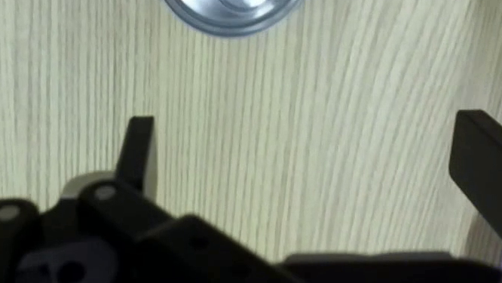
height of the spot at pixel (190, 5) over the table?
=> 10.3 cm
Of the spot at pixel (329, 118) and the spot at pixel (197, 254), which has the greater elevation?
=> the spot at pixel (197, 254)
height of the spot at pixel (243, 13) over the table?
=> 10.4 cm
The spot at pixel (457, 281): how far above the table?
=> 20.9 cm
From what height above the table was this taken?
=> 28.3 cm
